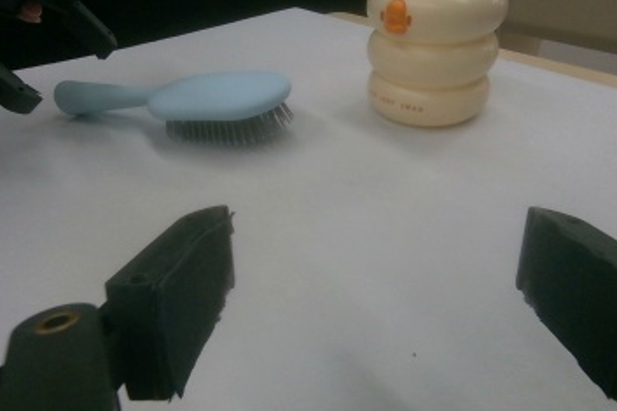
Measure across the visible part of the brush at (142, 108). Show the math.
Actual size ≈ 20.2 cm
Opposite edges: (60, 108), (287, 108)
Apparent size = 287 − 60 = 227 px
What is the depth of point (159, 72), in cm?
41.3
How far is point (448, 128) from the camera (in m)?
0.308
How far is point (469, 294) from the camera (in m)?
0.186
